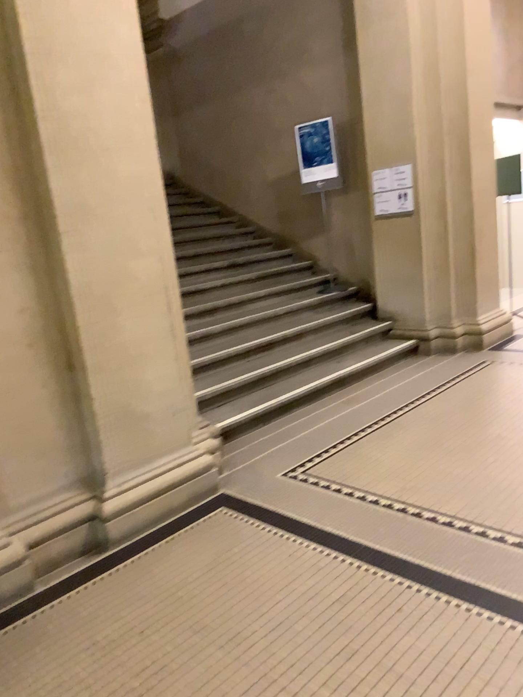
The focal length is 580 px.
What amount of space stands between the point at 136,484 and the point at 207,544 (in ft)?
1.62

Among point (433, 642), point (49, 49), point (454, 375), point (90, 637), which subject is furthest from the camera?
point (454, 375)

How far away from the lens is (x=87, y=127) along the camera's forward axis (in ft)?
8.79

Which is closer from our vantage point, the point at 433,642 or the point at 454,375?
the point at 433,642

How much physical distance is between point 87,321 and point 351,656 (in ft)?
5.95

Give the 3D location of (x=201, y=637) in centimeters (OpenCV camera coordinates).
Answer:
(-22, 107, 213)

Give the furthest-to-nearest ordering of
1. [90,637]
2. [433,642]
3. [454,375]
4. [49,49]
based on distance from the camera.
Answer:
[454,375] > [49,49] > [90,637] > [433,642]

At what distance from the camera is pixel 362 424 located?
4.07m

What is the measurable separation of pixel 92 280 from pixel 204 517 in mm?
1323

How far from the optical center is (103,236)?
2771mm

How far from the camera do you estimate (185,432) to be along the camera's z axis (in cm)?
326

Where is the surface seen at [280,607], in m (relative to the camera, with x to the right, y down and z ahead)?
(0.07, 1.01, 2.24)

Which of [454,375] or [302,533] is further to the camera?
[454,375]

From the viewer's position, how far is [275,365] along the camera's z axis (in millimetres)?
4867

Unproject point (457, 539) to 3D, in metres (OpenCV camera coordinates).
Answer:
(0.86, 0.85, 2.55)

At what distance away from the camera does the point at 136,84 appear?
114 inches

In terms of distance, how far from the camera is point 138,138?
288cm

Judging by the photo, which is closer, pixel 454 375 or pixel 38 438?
pixel 38 438

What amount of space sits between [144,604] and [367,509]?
3.85 feet

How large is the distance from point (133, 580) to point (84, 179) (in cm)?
183

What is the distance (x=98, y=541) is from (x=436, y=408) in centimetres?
254

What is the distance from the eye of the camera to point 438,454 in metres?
3.42

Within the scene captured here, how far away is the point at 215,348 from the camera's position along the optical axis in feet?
16.4
